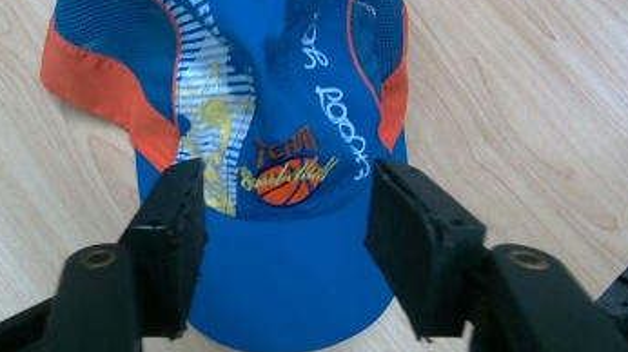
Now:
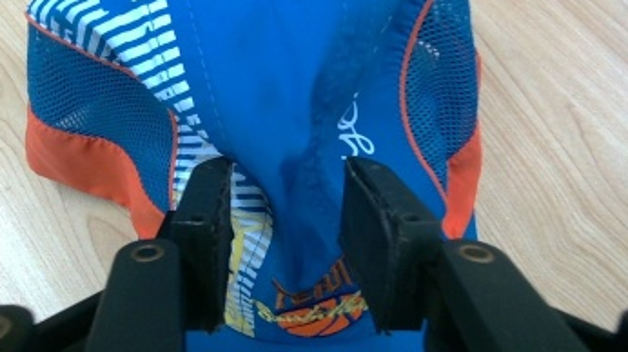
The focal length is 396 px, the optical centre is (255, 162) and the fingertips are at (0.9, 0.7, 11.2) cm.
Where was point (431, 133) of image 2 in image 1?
[369, 56]
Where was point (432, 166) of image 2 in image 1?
[371, 81]
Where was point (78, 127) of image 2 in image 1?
[93, 46]
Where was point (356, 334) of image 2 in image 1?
[314, 209]
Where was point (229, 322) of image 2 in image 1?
[214, 206]
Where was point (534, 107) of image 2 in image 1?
[450, 60]
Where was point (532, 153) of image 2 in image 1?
[448, 94]
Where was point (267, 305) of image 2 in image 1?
[250, 168]
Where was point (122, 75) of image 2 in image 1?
out of view
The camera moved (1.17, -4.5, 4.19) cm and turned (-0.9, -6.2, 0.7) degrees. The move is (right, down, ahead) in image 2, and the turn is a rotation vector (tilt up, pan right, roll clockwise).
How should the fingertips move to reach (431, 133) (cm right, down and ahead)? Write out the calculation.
Same point in image 1: (369, 56)
Lens distortion: small
With the camera's turn undone = (369, 56) rotated by (0.9, 6.2, -0.7) degrees = (416, 43)
Disparity in y = 43 - 133 = -90 px
Pixels from centre = 43 - 162 = -119 px
Depth = (focal length * move down - pixels from centre * move ahead) / disparity = (396 * (-4.5) - (-119) * 4.19) / (-90) = (-1782 - (-498.61)) / (-90) = -1283.39 / (-90) = 14.3 cm
Right of the camera = (x - centre x) * depth / focal length = (431 - 255) * 14.3 / 396 = 6.4 cm
Down from the camera = (y - centre y) * depth / focal length = (133 - 162) * 14.3 / 396 = -1.0 cm
Offset = (right, down, depth) - fingertips = (6.4, -1.0, 14.3) - (0.9, 0.7, 11.2) = (5.5, -1.7, 3.1) cm
Would closing now pinch that exact spot? no
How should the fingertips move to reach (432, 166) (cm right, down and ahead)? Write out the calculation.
Same point in image 1: (371, 81)
Lens distortion: small
With the camera's turn undone = (371, 81) rotated by (0.9, 6.2, -0.7) degrees = (419, 69)
Disparity in y = 69 - 166 = -97 px
Pixels from centre = 69 - 162 = -93 px
Depth = (focal length * move down - pixels from centre * move ahead) / disparity = (396 * (-4.5) - (-93) * 4.19) / (-97) = (-1782 - (-389.67)) / (-97) = -1392.33 / (-97) = 14.4 cm
Right of the camera = (x - centre x) * depth / focal length = (432 - 255) * 14.4 / 396 = 6.4 cm
Down from the camera = (y - centre y) * depth / focal length = (166 - 162) * 14.4 / 396 = 0.1 cm
Offset = (right, down, depth) - fingertips = (6.4, 0.1, 14.4) - (0.9, 0.7, 11.2) = (5.5, -0.6, 3.2) cm
Would closing now pinch that exact spot? no
